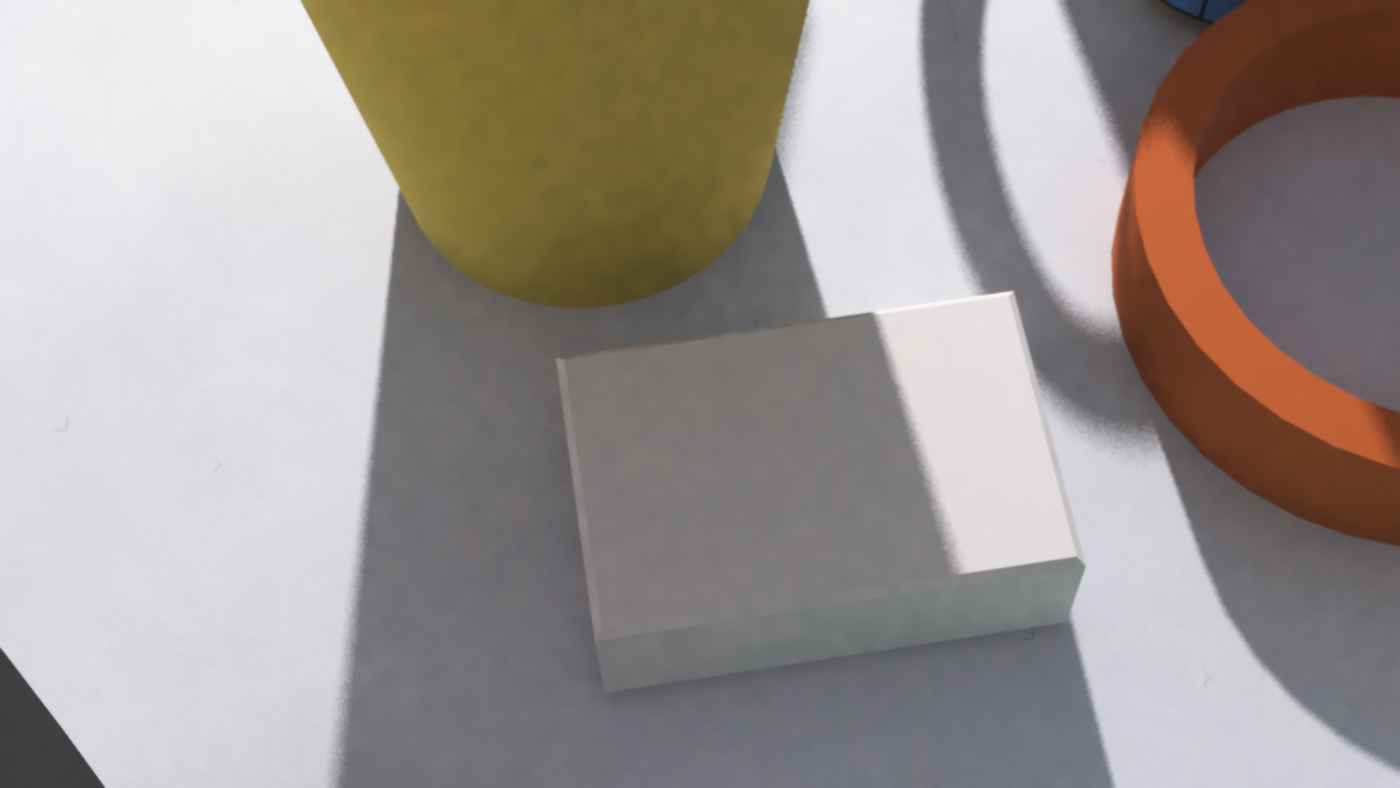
Tell me how far it is between point <823, 639> and point <1147, 89>. Measure in centimeters.
Answer: 12.0
I'd like the distance from the camera to the block at <816, 491>. Measure in centimeters.
Answer: 29.6
In this picture, how far from the camera is point <281, 563> in centimeters?
Answer: 31.9
I'm wondering how far point <281, 563> is from the block at <816, 491>. Measure in centimeters.
Answer: 8.5
Depth of point <802, 53> from the viewer in centimeters?
Answer: 36.3
Give the depth of point <518, 233> relative to the camera. Measure in centimeters.
Answer: 31.4
Please compute the straight-line distance between point <518, 233> and point <336, 411>. Measure in centimeters.
Answer: 4.4
